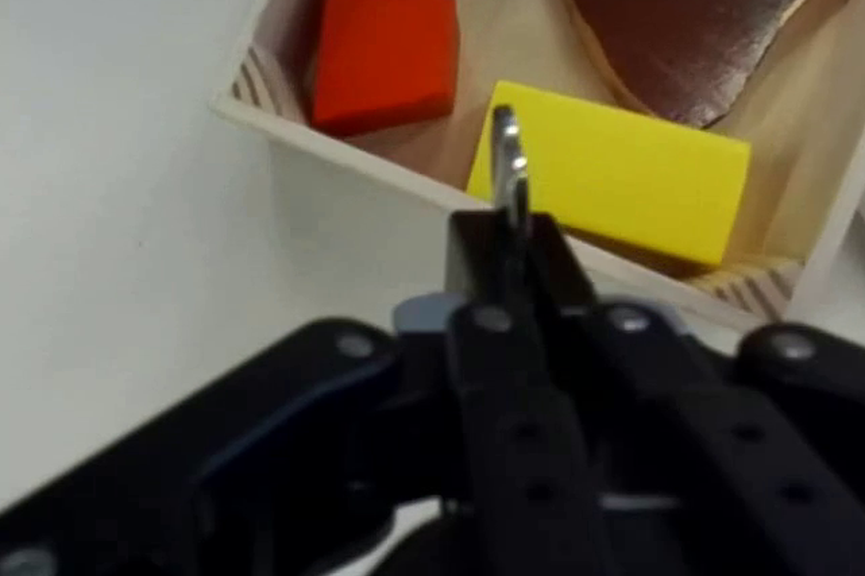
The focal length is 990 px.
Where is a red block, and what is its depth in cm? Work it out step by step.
Pixel: (386, 39)
Edge pixels: (321, 44), (456, 58)
Apparent size = sqrt((456 - 321)^2 + (58 - 44)^2) = 136 px
Physical size ≈ 3.2 cm
Distance from the camera = focal length * physical size / apparent size = 990 * 3.2 / 136 = 23.3 cm
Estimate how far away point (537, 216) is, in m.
0.164
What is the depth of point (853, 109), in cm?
21.2
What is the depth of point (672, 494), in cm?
9.9
